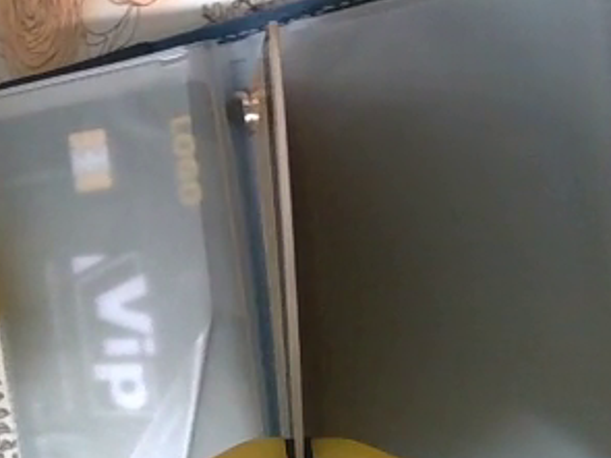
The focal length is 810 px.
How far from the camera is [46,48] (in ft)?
0.609

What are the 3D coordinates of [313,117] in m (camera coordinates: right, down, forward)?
(0.001, -0.018, 0.130)

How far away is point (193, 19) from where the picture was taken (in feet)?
0.500

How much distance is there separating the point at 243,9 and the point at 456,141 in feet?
0.174

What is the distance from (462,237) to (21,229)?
0.296ft

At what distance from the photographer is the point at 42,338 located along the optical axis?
0.528 ft

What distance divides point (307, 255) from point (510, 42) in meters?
0.049

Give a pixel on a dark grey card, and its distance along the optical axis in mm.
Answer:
(112, 299), 149 mm

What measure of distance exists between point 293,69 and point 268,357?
0.157ft

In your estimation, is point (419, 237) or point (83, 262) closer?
point (419, 237)

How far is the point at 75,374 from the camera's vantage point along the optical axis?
15.8cm

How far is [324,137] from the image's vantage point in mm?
129

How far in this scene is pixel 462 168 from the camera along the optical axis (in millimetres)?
112

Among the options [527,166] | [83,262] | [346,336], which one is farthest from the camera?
[83,262]

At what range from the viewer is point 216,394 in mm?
141

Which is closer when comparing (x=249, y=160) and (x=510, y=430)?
(x=510, y=430)

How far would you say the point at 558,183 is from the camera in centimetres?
10.2

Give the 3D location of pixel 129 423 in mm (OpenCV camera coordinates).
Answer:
(-33, 36, 152)
